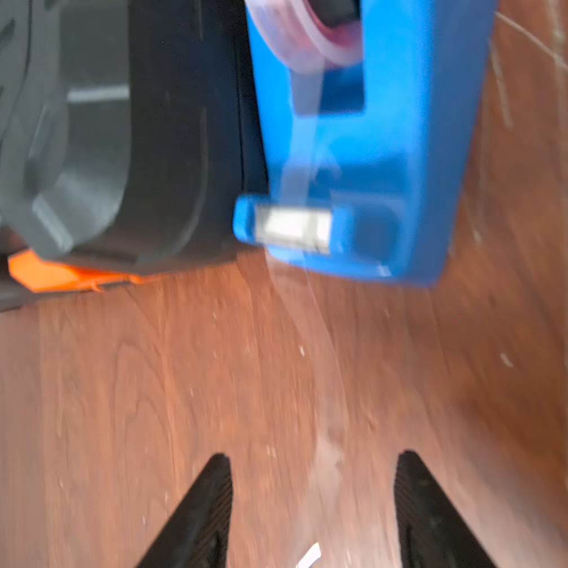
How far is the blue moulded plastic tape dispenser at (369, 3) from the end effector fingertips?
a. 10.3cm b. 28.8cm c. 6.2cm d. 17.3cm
a
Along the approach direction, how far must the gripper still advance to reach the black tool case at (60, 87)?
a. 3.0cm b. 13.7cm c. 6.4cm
a
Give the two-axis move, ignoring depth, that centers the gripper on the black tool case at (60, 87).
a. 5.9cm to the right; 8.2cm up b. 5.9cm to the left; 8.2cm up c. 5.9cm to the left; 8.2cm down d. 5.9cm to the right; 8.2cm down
b
